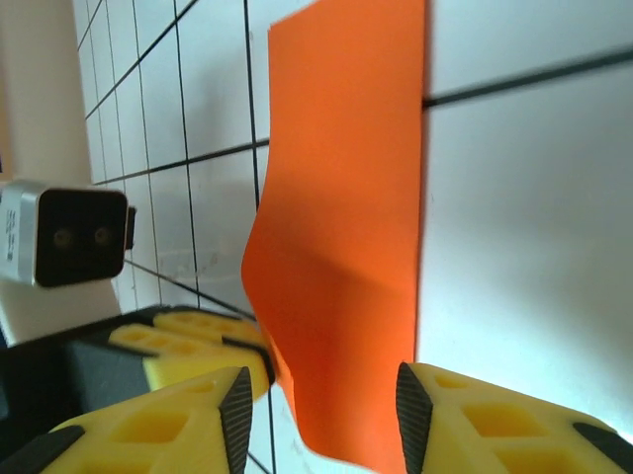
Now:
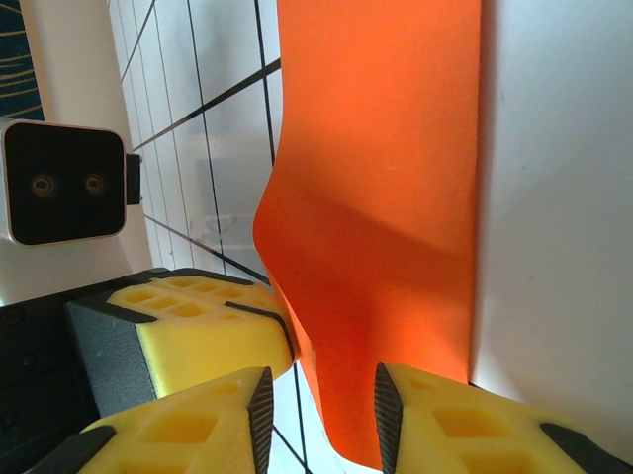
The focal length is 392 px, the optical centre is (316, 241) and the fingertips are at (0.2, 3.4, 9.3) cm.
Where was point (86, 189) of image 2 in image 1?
[94, 239]
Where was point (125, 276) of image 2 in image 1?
[121, 314]
